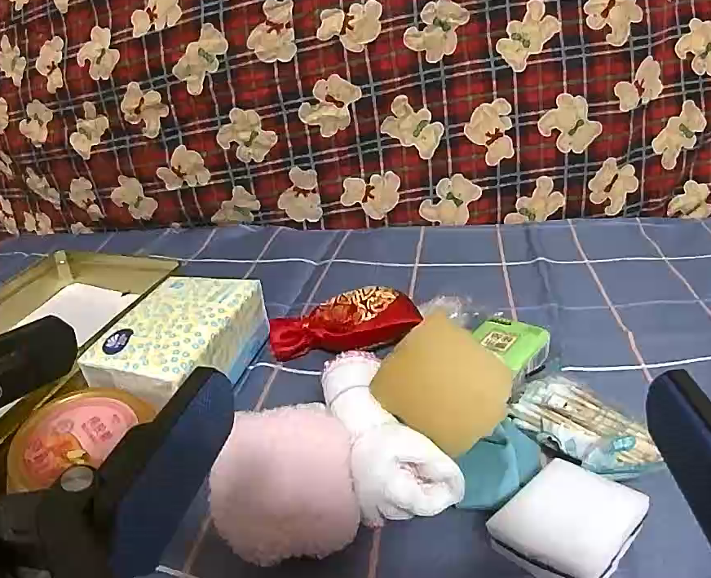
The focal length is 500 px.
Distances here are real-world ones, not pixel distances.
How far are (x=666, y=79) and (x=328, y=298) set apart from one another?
0.46 meters

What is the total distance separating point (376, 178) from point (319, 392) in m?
0.33

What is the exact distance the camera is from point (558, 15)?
0.46 m

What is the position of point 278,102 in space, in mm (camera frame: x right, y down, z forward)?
(-95, -214, 553)

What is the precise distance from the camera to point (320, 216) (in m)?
0.63

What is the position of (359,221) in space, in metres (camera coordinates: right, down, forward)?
(0.004, -0.084, 0.627)

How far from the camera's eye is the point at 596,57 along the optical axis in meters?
0.47

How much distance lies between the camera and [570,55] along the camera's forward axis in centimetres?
48.1

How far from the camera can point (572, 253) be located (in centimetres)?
49.2

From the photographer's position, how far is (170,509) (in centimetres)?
8.5

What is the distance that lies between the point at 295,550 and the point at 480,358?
136 millimetres

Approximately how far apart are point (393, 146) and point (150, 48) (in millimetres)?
330

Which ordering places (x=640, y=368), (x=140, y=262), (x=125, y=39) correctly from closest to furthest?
1. (x=640, y=368)
2. (x=140, y=262)
3. (x=125, y=39)

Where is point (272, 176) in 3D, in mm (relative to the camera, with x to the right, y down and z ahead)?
(-105, -136, 606)

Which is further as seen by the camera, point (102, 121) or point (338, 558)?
point (102, 121)

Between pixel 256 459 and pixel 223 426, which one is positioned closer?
pixel 223 426

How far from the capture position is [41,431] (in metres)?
0.24

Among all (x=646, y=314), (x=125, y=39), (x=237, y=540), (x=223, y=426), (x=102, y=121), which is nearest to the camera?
(x=223, y=426)

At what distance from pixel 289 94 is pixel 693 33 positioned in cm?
49.2

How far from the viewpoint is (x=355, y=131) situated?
56.4 centimetres

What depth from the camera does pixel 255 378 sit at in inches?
14.29

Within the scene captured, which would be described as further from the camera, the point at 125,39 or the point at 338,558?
the point at 125,39

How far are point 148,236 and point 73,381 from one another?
0.38 meters
